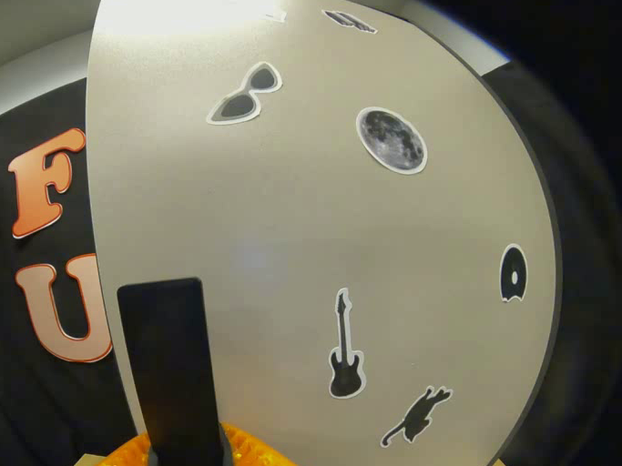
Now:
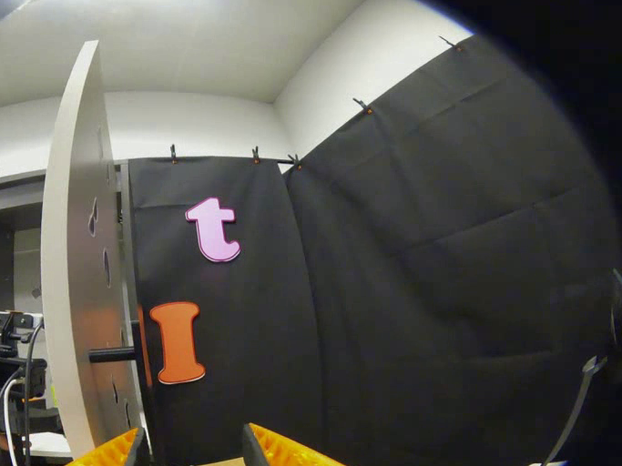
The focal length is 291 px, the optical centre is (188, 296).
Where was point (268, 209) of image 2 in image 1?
hidden
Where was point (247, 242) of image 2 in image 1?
hidden
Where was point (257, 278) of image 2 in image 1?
hidden
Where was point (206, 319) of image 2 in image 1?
hidden
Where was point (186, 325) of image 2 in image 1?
hidden
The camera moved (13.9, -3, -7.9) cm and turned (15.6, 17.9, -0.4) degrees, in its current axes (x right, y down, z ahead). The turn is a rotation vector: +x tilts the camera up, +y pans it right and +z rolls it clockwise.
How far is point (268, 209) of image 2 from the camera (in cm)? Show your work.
In image 1: hidden, so can't triangulate
Estimated depth: about 82.7 cm
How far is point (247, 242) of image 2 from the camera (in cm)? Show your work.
In image 1: hidden, so can't triangulate
Estimated depth: about 80.0 cm
